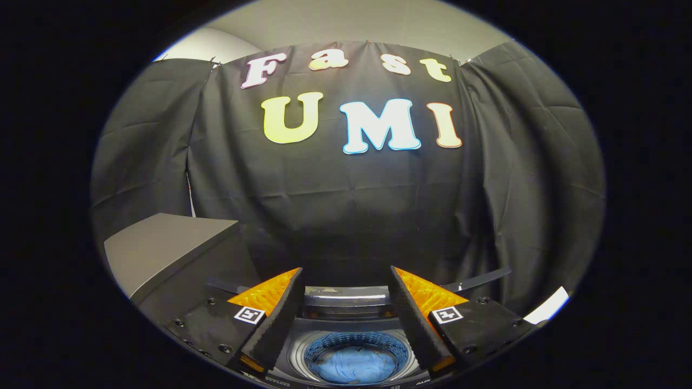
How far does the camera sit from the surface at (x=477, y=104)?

I'd say 65.6 centimetres.

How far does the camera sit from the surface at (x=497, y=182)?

I'd say 59.4 centimetres.

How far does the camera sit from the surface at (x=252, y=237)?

I'd say 82.9 centimetres.

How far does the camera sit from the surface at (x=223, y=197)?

I'd say 76.9 centimetres.

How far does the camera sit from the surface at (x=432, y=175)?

I'd say 76.5 centimetres.

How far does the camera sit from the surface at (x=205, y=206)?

I'd say 73.5 centimetres.

